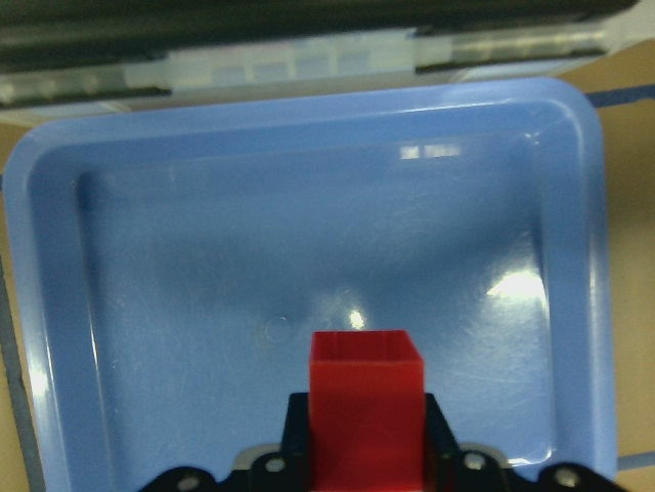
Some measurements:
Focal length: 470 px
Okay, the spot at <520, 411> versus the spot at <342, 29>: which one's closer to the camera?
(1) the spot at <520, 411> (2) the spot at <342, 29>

2

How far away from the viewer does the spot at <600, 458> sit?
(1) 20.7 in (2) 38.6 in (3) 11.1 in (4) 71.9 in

3

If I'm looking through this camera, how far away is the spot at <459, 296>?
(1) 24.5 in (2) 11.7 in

2

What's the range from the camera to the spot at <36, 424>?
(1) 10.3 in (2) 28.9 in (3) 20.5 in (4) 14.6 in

1

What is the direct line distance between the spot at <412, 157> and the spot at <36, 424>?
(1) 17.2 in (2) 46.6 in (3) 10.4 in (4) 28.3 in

3

